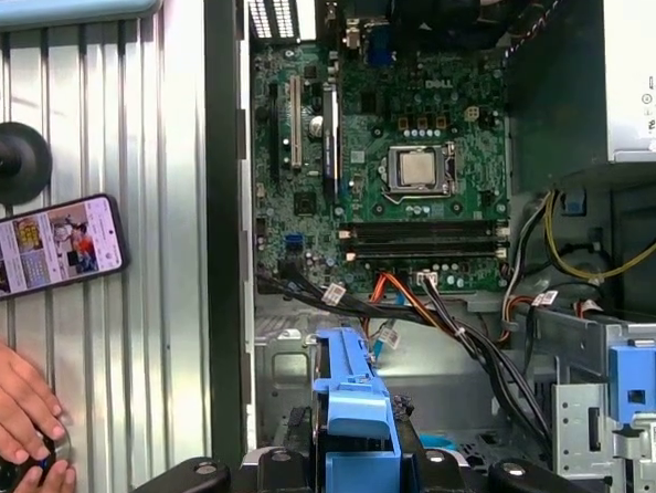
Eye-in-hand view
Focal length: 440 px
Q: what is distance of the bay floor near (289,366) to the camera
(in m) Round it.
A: 0.43 m.
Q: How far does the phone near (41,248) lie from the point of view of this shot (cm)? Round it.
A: 42 cm.
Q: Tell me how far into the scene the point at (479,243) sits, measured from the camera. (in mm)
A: 415 mm.
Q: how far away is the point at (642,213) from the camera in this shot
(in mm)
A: 391 mm.
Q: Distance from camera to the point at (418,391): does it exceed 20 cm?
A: Yes.
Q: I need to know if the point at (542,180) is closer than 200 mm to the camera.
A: No.
